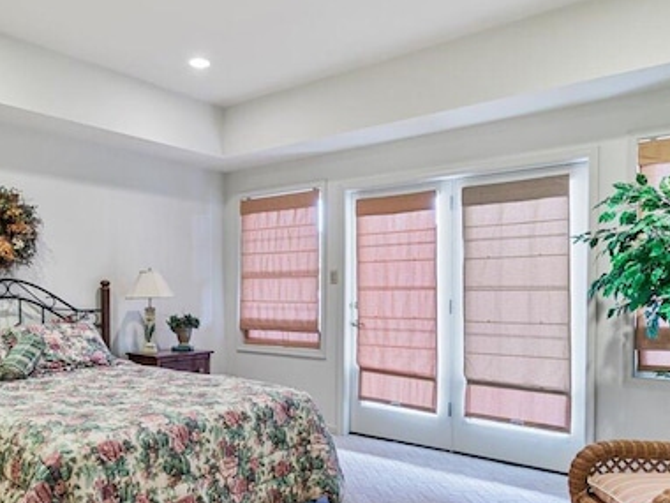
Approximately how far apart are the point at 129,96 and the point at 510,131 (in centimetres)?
275

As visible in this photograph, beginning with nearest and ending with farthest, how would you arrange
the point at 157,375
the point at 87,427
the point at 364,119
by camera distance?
the point at 87,427 → the point at 157,375 → the point at 364,119

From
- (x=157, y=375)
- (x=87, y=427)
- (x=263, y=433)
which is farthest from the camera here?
(x=157, y=375)

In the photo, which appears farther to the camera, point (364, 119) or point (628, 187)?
point (364, 119)

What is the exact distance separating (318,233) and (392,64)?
1.54 meters

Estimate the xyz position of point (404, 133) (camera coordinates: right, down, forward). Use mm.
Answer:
(497, -857, 4574)

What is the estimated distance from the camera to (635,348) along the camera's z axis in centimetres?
375

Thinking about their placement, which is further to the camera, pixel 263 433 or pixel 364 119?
pixel 364 119

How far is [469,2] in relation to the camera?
3542 millimetres

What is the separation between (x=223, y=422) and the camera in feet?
9.03

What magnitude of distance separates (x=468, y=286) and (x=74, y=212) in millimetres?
3025

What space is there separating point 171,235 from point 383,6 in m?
2.74

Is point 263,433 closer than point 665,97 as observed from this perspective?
Yes

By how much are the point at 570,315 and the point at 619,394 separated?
57 centimetres

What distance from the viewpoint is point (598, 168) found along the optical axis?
3940 millimetres

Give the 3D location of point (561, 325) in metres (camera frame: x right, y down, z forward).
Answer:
(1.47, 0.50, 4.06)

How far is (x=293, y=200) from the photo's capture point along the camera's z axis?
5356mm

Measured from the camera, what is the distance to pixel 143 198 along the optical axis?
5.05 m

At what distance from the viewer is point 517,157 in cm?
426

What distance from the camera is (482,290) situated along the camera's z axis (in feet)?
14.4

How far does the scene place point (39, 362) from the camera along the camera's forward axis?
3.59 metres

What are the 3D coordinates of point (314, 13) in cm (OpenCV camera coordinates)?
(-13, -136, 359)

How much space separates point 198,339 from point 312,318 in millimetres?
1180
